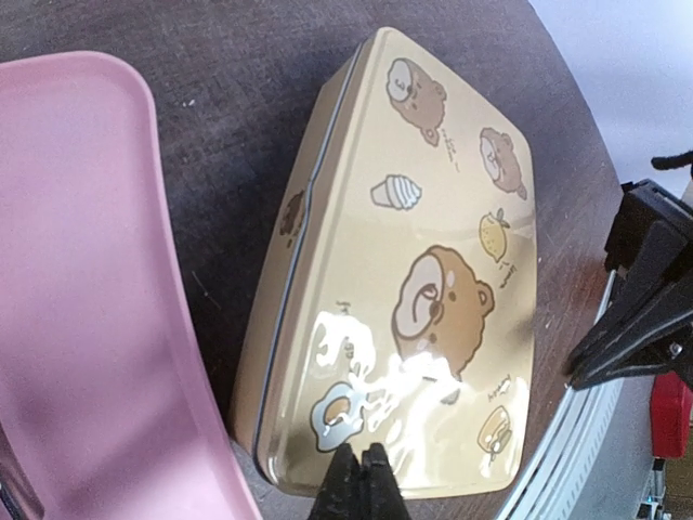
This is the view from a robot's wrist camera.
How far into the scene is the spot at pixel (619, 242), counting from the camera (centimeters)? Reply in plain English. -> 16.6 centimeters or so.
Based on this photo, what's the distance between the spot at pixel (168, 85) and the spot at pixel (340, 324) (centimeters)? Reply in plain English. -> Around 12.9 centimeters.
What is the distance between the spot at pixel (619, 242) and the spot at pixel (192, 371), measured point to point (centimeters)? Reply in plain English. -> About 21.9 centimeters, straight-line.
